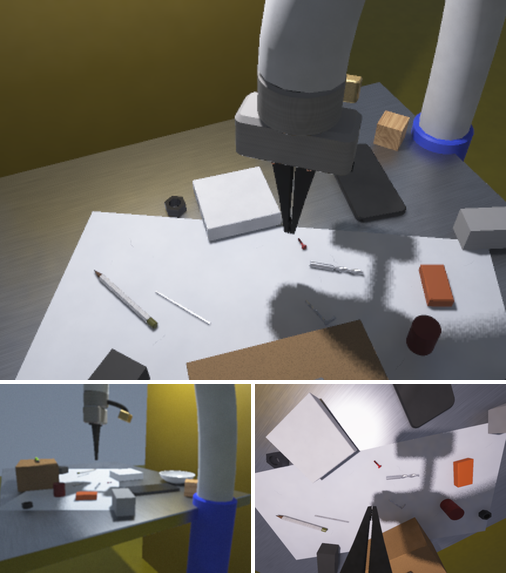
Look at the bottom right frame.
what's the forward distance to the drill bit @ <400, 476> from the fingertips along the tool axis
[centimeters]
Around 6.8 cm

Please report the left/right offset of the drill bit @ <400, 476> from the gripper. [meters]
Right by 0.053 m

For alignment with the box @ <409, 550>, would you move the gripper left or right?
Right

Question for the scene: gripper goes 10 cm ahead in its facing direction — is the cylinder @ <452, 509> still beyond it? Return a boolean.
False

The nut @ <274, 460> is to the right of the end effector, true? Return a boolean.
False

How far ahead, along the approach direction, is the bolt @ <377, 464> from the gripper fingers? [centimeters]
Around 6.8 cm

